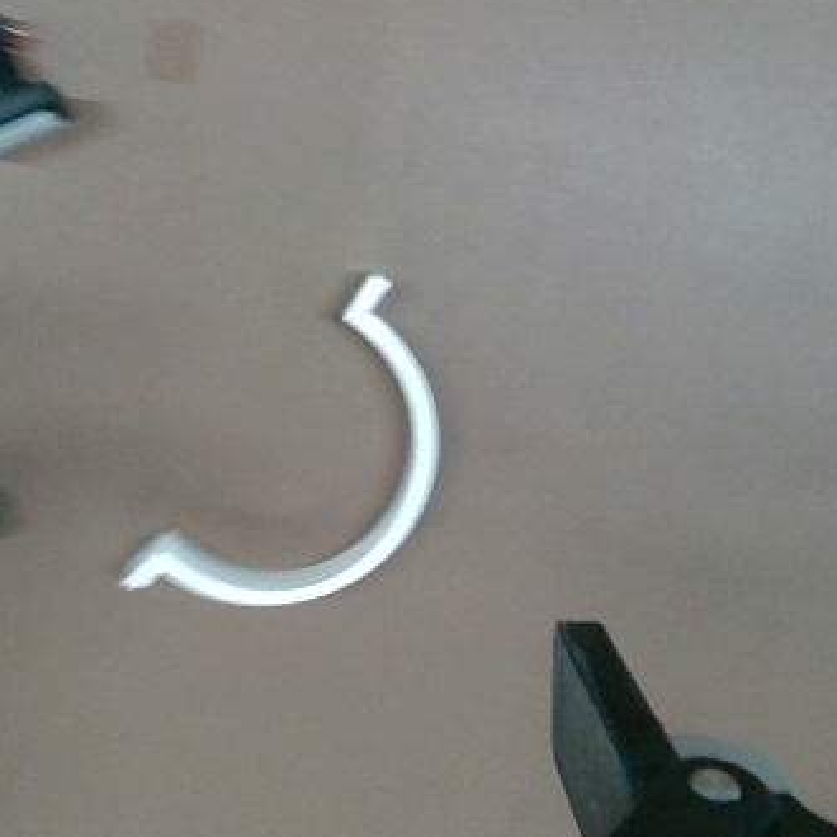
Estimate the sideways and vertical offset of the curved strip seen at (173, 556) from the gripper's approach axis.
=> left by 68 millimetres, down by 105 millimetres
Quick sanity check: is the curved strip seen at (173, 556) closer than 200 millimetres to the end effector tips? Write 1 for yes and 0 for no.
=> 0
